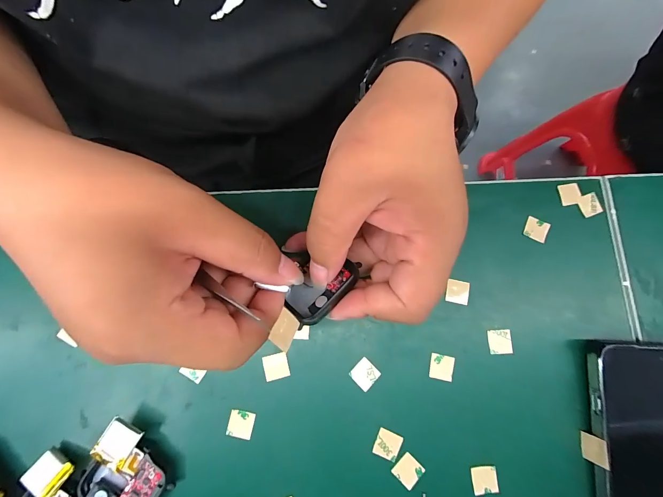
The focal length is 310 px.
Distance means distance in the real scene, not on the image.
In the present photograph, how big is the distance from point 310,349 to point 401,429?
0.075 meters

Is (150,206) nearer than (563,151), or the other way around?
(150,206)

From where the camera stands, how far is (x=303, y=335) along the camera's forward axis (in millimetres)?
201

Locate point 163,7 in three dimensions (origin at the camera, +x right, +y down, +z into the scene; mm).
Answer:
(-98, -142, 180)

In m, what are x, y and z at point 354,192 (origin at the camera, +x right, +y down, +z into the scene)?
(0.011, -0.026, 0.139)

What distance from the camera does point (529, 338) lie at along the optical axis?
20.6cm

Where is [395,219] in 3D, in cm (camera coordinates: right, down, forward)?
(3.0, -1.4, 14.4)

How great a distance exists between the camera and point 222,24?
0.192m

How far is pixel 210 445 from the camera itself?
18.7 centimetres

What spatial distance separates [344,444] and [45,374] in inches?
7.64

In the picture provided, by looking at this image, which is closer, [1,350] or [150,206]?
[150,206]

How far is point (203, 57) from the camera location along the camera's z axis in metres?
0.203

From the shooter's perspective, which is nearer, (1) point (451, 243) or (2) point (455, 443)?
(1) point (451, 243)

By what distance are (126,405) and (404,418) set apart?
0.572 feet

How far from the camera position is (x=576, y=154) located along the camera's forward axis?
952mm

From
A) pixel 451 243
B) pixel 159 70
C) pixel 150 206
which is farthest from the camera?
pixel 159 70

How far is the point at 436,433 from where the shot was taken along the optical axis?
0.193 meters

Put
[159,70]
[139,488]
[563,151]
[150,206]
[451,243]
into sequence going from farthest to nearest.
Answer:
[563,151] > [159,70] > [139,488] > [451,243] > [150,206]

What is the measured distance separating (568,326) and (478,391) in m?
0.076

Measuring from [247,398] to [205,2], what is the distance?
0.243 meters

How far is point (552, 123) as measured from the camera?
697mm

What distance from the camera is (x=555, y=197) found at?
221 mm

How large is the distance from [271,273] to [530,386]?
18.2cm
